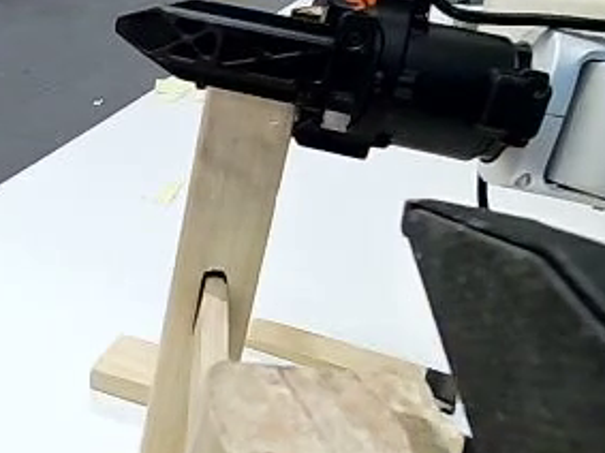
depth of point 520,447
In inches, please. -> 3.0 inches
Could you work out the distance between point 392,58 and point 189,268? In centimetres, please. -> 10.9 centimetres
